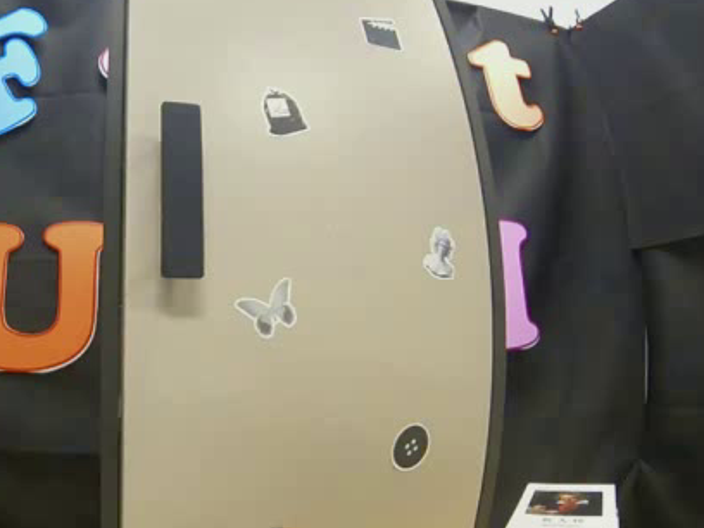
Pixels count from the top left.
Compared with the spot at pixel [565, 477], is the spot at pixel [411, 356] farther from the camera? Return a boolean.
False
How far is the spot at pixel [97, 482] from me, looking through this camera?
72.1 centimetres from the camera.
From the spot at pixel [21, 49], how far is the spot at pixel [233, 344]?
Around 95.1 centimetres.
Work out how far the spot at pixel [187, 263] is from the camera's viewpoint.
The camera is 35.9 centimetres from the spot at pixel [187, 263].
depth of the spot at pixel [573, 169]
Close to 116.0 centimetres.
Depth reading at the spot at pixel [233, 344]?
It's roughly 37.5 centimetres from the lens.
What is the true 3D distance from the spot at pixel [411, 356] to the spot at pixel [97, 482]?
That's roughly 58.1 centimetres.
